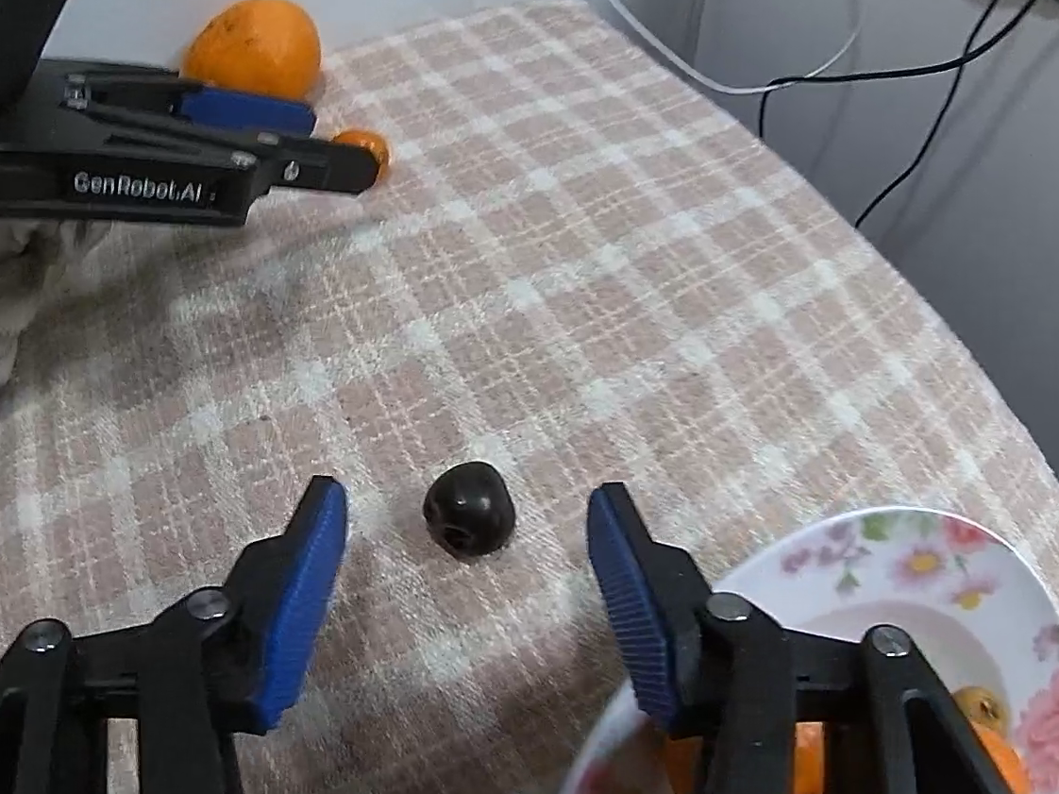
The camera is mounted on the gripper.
Within the frame, could more equal-width items be lined up side by side to the right of the plate at [931, 574] than to its left? Return JSON.
Answer: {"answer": "no"}
To centre the firm large orange at [260, 45] in the photo, should the firm large orange at [260, 45] be slid right or left, as seen from the camera? Return JSON.
Answer: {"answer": "right"}
If this photo were flipped top-to-bottom, which side of the firm large orange at [260, 45] would the dark round fruit at [469, 510] be on: left or right? Return JSON.
Answer: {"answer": "right"}
In a y-up frame laid over the photo, is the y component of the offset vector from the dark round fruit at [469, 510] toward the firm large orange at [260, 45] positive or negative? Return JSON.
Answer: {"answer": "positive"}
Rebuilding this photo as paper cutout layers, should the firm large orange at [260, 45] be placed behind the dark round fruit at [469, 510]? Return JSON.
Answer: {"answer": "yes"}
